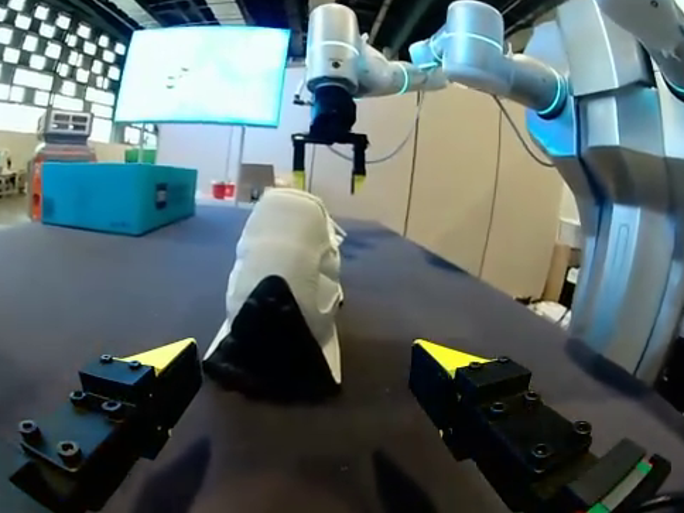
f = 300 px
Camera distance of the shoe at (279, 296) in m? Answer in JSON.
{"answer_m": 0.15}
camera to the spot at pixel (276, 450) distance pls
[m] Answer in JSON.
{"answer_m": 0.13}
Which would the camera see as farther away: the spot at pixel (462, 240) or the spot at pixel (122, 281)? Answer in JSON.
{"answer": "spot at pixel (462, 240)"}
